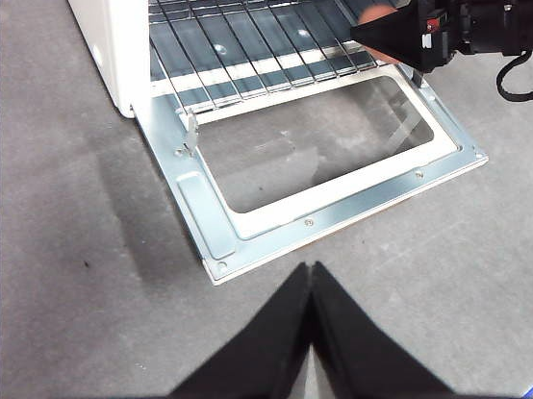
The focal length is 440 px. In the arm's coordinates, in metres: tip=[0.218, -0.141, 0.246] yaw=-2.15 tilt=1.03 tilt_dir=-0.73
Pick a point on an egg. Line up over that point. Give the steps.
Egg: at (380, 15)
Going straight down, the gripper lands: below the image
Error right in the image ~ 0.092 m
Error up in the image ~ 0.313 m
Image right, in the arm's axes = (cos(yaw), sin(yaw)) = (cos(-2.15), sin(-2.15)) = (-0.547, -0.837)
Image up, in the arm's axes = (-sin(yaw), cos(yaw)) = (0.837, -0.547)
Move = error right * image right + error up * image up = 0.092 * (-0.547, -0.837) + 0.313 * (0.837, -0.547) = (0.212, -0.248) m
Target = tip + move = (0.218, -0.141) + (0.212, -0.248) = (0.430, -0.389) m
Distance to move = sqrt(0.212**2 + (-0.248)**2) = 0.326 m
Lined up before moving (within 0.02 m)? 0.326 >= 0.02, so no
